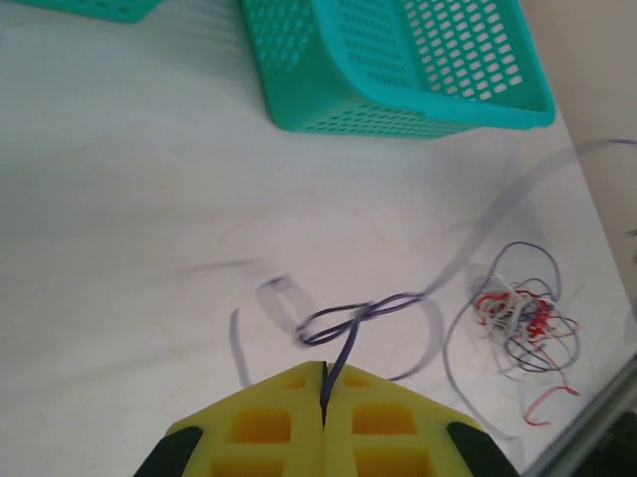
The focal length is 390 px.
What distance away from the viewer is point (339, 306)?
0.904 ft

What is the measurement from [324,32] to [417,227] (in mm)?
209

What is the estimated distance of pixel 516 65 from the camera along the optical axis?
13.58 inches

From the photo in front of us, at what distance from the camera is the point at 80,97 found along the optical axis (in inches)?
8.23

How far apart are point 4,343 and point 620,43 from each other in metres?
0.873

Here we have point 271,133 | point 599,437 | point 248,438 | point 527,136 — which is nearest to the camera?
point 248,438

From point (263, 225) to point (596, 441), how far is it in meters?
0.453

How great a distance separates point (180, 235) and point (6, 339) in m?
0.091

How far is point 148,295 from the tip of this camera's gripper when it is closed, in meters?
0.143

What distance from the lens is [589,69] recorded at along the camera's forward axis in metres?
0.677

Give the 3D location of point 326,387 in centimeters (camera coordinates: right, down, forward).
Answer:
(0.2, 2.9, 7.7)

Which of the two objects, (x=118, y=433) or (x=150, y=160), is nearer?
(x=118, y=433)

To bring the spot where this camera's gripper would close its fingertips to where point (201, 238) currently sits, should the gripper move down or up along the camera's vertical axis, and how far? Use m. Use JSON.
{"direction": "up", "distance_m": 0.034}

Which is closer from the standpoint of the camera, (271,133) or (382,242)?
(271,133)

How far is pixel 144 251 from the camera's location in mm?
208

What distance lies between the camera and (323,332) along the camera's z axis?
0.262 m

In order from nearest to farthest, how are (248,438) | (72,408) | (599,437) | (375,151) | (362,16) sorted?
(248,438)
(72,408)
(375,151)
(362,16)
(599,437)

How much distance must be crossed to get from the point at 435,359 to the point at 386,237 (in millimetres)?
107

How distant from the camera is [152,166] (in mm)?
223

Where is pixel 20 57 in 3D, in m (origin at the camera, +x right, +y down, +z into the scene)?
(-0.152, -0.092, 0.197)

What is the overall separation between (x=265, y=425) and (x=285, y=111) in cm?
22.4

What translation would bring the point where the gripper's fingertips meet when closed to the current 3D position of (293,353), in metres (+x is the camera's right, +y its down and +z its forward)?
(-0.018, 0.037, 0.151)

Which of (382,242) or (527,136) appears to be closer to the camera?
(382,242)

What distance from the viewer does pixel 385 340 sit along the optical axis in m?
0.292

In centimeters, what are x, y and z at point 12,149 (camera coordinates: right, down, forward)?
(-14.6, -4.2, 18.5)

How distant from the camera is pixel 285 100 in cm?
25.6

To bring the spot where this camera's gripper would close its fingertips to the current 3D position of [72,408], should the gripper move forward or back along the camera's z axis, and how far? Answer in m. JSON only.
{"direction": "forward", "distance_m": 0.079}
